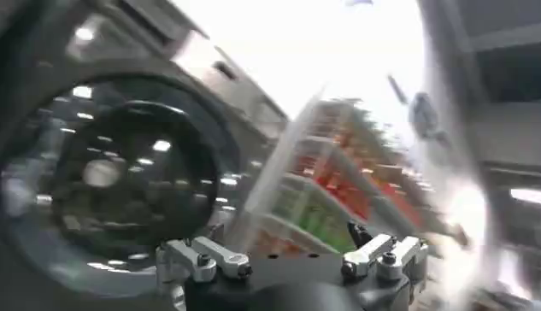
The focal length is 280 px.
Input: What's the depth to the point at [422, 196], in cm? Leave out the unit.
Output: 300.0
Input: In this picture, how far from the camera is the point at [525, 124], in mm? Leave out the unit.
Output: 4219
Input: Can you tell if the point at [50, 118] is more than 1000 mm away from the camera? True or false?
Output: False.
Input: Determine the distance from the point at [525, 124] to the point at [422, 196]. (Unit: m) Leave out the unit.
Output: 2.714
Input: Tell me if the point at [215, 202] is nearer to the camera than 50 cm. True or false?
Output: False.
